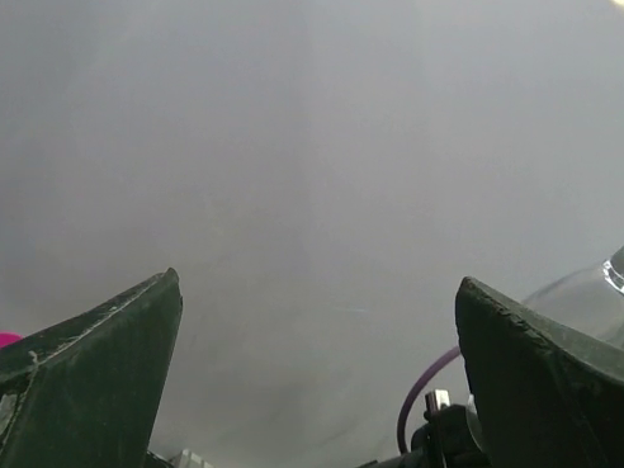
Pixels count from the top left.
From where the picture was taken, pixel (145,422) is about 12.3 centimeters away.
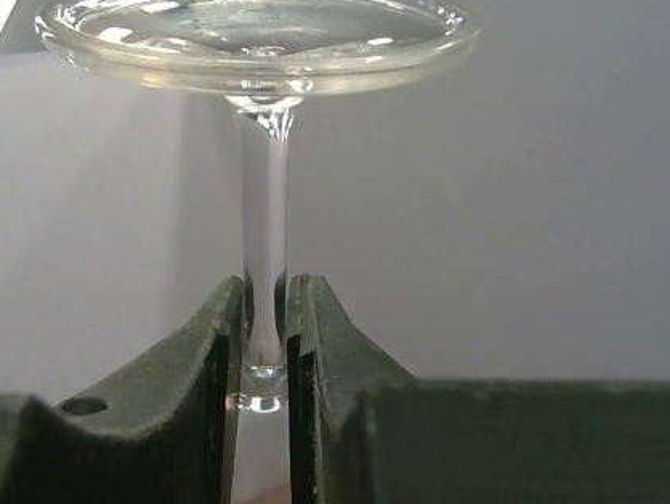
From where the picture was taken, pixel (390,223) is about 72.3 centimeters away.
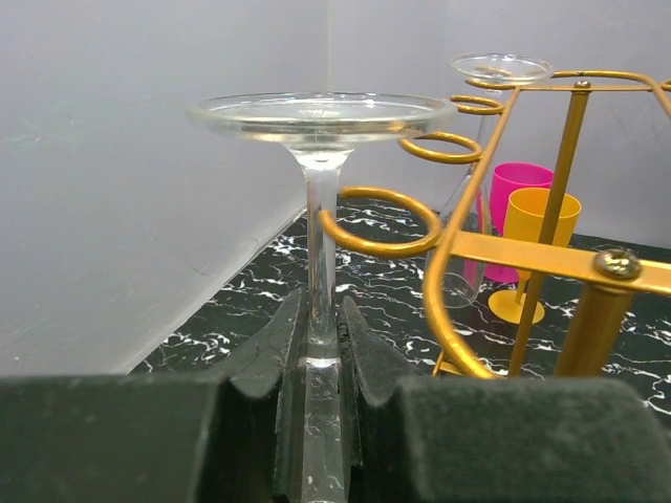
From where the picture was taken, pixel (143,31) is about 47.2 centimeters away.
